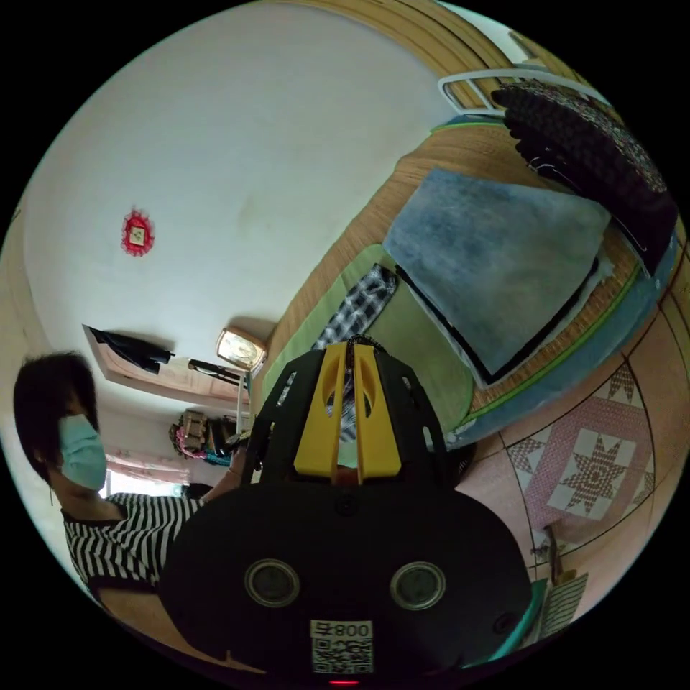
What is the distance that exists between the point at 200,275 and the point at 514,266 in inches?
54.42

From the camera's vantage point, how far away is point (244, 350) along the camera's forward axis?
4.548 ft

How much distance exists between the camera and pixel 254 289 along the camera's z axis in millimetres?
1122

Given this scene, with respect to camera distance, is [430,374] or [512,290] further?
[430,374]

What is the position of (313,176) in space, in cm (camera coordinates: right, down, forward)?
(-15.2, -77.9, 69.2)

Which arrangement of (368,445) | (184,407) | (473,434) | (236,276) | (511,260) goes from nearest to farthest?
(368,445) < (511,260) < (473,434) < (236,276) < (184,407)

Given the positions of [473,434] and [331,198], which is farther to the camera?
[331,198]

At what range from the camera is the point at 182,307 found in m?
1.092

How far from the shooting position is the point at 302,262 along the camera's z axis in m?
1.048

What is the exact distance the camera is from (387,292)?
60.0 cm

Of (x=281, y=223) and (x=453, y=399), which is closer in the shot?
(x=453, y=399)

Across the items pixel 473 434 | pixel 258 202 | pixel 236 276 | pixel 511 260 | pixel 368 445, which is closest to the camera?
pixel 368 445

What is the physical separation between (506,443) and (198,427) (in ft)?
11.077

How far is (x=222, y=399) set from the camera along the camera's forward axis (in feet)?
7.625

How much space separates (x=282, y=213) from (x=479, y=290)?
93.5 centimetres

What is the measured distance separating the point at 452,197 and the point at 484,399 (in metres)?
0.407

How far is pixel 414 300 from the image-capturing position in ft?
1.724

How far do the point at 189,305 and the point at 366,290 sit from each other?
1.208 m

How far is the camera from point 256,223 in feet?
2.692

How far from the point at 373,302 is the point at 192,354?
5.357 ft

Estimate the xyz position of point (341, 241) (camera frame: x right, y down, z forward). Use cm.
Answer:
(-3.5, -56.5, 94.3)

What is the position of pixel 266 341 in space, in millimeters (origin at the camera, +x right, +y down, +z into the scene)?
(-623, -78, 1465)

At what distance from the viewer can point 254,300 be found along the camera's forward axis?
1184mm
